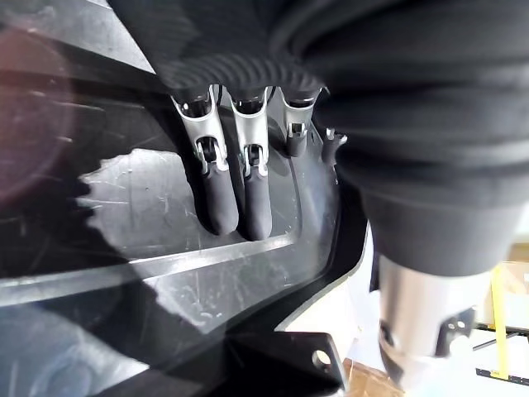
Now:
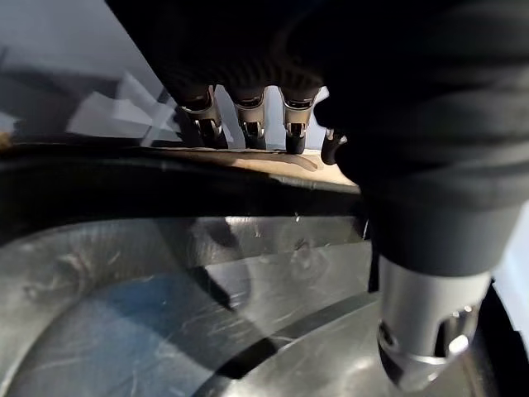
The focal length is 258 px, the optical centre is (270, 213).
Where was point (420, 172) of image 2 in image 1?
on the gripper
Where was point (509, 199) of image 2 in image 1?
on the gripper
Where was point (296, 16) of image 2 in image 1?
on the gripper
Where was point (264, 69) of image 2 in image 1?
on the gripper
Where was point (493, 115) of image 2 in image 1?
on the gripper
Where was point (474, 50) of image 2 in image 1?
on the gripper
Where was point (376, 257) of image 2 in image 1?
on the gripper
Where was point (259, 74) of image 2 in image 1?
on the gripper
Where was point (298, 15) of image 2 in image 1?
on the gripper
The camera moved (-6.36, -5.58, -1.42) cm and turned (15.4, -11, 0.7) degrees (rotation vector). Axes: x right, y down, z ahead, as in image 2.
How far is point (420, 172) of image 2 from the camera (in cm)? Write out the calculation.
In image 1: it moves with the camera, so can't triangulate
Estimated depth ≈ 5.4 cm
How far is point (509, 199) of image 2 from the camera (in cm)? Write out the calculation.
In image 1: it moves with the camera, so can't triangulate
Estimated depth ≈ 5.1 cm
